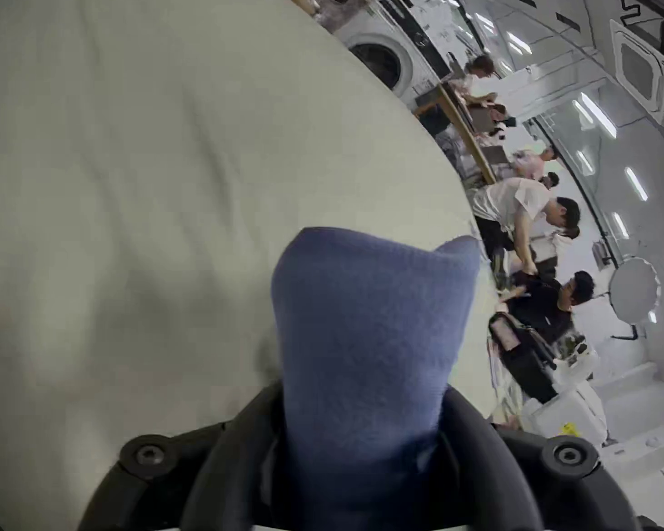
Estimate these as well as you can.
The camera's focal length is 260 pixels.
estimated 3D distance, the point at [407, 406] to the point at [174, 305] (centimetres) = 16.1
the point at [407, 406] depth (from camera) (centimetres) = 6.3
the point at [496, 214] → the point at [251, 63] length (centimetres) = 167.6
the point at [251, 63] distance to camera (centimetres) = 27.6
